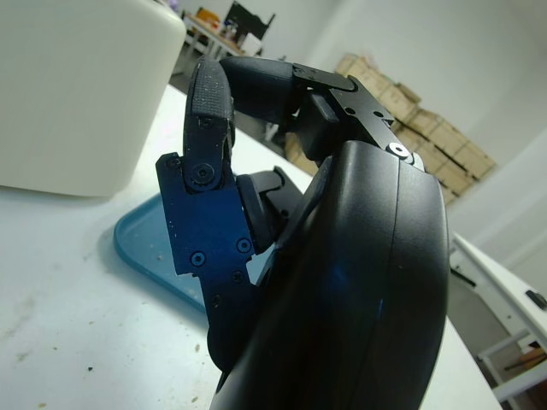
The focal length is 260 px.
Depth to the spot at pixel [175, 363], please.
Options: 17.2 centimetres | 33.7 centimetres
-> 17.2 centimetres
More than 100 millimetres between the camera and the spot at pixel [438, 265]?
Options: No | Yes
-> No
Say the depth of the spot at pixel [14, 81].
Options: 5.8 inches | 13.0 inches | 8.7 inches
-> 5.8 inches
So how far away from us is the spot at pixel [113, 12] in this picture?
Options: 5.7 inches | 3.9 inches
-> 5.7 inches
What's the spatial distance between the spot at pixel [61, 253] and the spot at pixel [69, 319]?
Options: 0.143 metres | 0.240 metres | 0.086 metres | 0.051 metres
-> 0.051 metres
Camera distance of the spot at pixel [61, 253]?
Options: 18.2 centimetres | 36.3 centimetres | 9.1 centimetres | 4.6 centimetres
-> 18.2 centimetres
